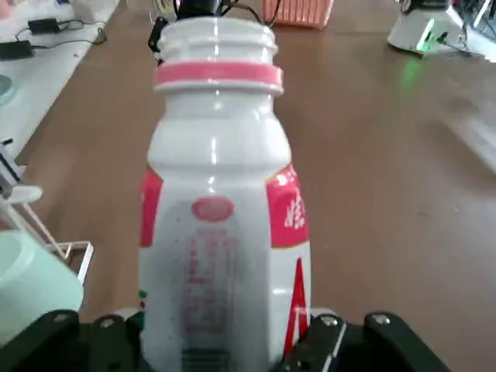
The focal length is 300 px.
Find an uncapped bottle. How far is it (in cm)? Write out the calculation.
Pixel: (213, 256)
Opposite edges: (142, 186), (299, 186)
Size in the image = 299 - 142 = 157 px
Real size ≈ 4.7 cm
Distance from the camera = focal length * real size / size in the image = 300 * 4.7 / 157 = 9.0 cm
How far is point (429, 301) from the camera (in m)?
0.37
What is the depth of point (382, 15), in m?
1.16
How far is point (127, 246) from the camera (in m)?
0.42
